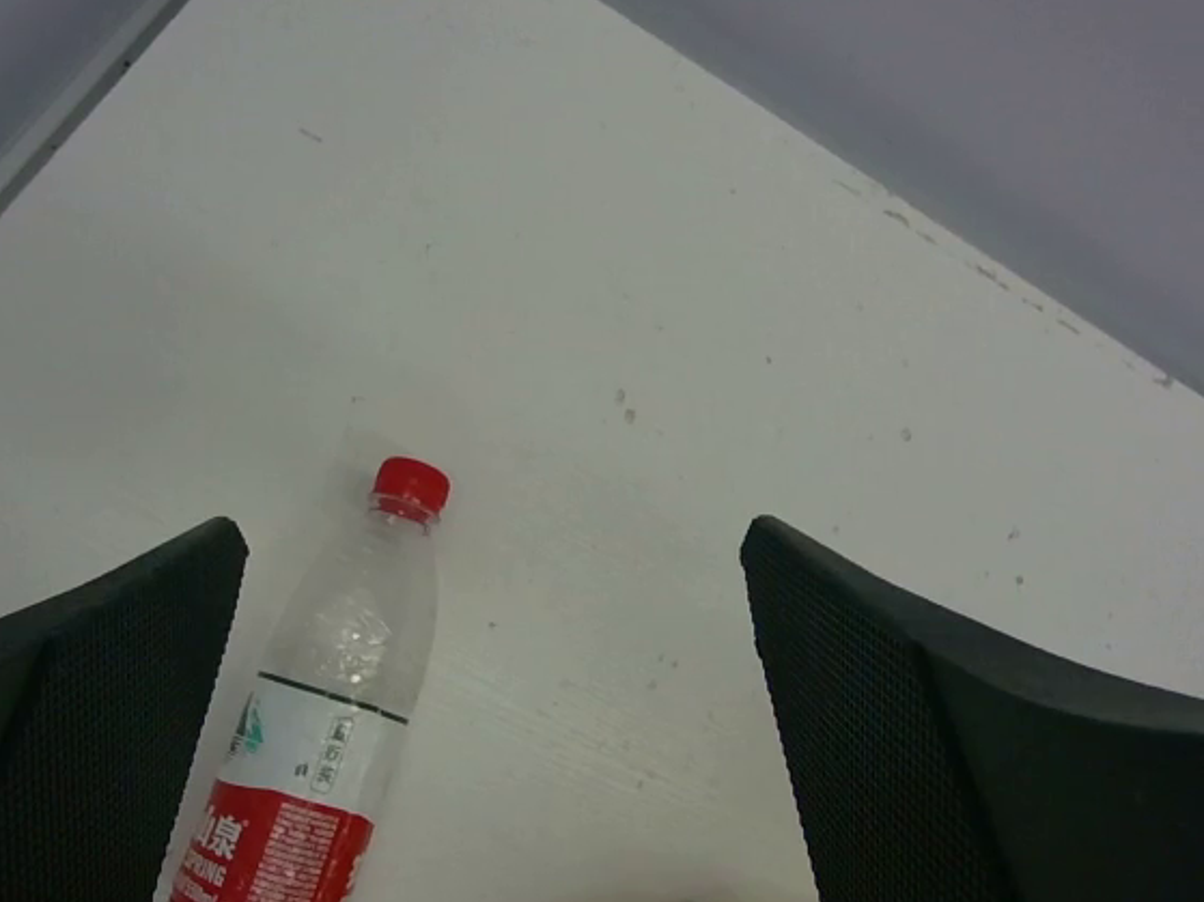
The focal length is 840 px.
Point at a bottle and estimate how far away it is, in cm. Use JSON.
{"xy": [272, 857], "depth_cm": 28.1}
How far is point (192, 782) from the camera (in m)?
0.34
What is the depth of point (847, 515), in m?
0.47
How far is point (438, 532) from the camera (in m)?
0.39
